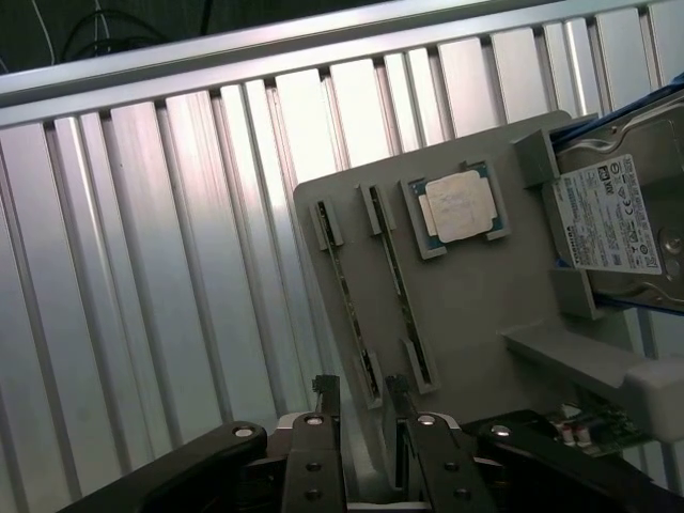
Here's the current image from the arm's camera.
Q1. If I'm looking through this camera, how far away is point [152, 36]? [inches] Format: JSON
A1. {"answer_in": 46.7}

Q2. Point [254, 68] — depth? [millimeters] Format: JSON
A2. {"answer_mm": 302}

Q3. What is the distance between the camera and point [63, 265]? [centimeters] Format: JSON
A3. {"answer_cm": 30.2}

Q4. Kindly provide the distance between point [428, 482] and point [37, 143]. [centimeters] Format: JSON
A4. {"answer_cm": 34.6}

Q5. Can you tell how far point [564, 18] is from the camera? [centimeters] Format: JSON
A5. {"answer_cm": 30.8}

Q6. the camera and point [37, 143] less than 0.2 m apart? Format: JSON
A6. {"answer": false}

